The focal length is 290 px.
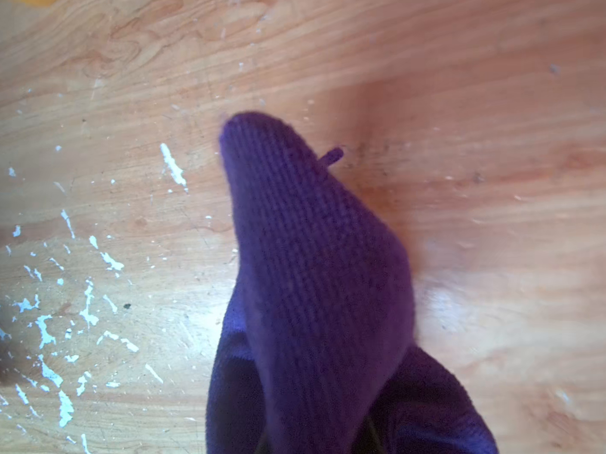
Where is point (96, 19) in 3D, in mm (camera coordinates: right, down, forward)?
(-129, -122, 187)

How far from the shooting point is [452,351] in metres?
0.175

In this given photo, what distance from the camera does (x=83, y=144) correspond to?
21.1cm

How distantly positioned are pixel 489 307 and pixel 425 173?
83mm

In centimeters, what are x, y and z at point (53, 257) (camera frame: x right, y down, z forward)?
(-19.6, 2.2, 24.4)

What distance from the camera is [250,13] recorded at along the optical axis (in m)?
0.162

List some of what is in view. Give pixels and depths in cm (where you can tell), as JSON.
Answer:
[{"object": "cloth", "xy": [318, 252]}, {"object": "wooden tabletop", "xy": [542, 186], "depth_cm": 14.2}]

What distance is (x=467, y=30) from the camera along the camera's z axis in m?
0.136

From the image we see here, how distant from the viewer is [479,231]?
0.155 m

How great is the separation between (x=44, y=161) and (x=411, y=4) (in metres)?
0.265

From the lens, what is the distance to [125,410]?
10.45 inches

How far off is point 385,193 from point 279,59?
93 millimetres

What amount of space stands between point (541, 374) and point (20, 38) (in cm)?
38.9

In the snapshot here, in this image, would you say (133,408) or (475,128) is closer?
(475,128)

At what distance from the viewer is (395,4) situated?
0.465ft

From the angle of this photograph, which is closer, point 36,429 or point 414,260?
point 414,260

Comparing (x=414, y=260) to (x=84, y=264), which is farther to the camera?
(x=84, y=264)

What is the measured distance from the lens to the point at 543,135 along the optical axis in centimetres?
13.7
